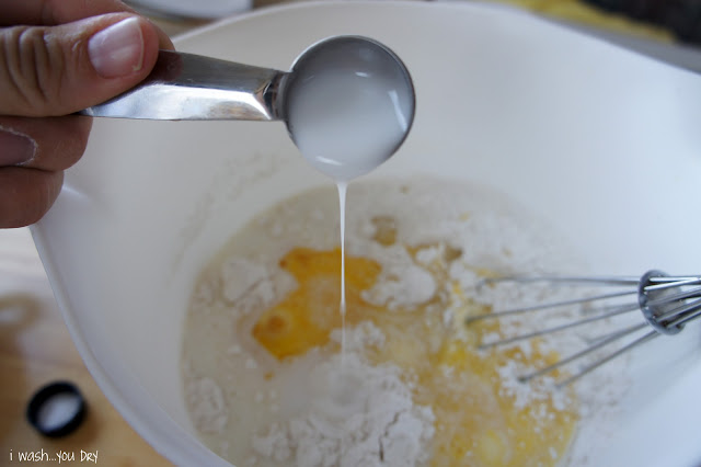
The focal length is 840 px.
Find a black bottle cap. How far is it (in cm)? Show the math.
Pixel: (56, 409)
Edge pixels: (31, 423), (81, 395)
Size in the image = √((81 − 31)² + (423 − 395)²) = 57 px
Real size ≈ 2.6 cm
Distance from the camera = focal length × real size ÷ size in the image = 840 × 2.6 ÷ 57 = 38.3 cm
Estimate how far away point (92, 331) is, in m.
0.332
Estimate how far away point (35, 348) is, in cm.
39.8
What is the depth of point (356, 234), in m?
0.479
